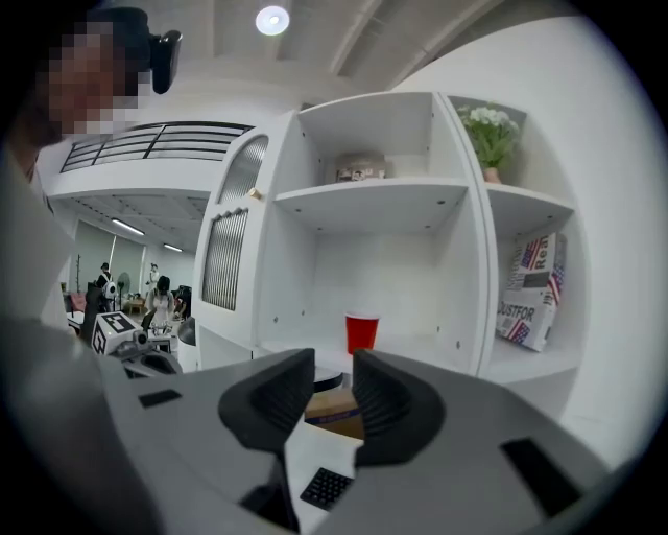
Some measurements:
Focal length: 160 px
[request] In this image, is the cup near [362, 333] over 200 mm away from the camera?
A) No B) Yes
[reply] B)
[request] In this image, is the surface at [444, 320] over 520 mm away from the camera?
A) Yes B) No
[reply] B)
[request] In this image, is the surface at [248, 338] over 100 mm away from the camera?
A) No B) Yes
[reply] B)
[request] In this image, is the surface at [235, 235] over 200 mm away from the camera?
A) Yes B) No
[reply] A)
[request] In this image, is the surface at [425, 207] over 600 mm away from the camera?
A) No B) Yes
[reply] A)
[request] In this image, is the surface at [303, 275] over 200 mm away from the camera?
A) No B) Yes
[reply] B)
